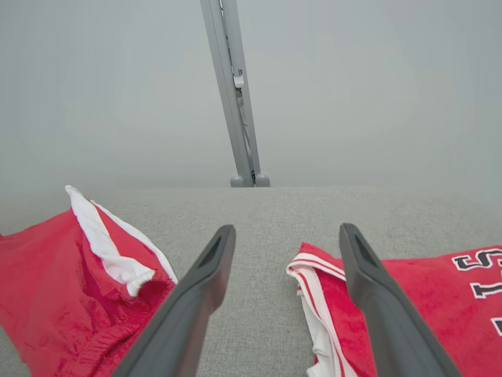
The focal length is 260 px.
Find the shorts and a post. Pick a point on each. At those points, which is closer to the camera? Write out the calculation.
Shorts: at (53, 277), depth ≈ 23.0 cm
Post: at (234, 104), depth ≈ 60.2 cm
Compare the depths: 23.0 < 60.2
Closer to the camera: shorts
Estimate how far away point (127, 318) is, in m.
0.213
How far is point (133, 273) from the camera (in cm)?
22.8
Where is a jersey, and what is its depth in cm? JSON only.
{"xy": [445, 303], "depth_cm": 19.8}
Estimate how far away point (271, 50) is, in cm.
53.3
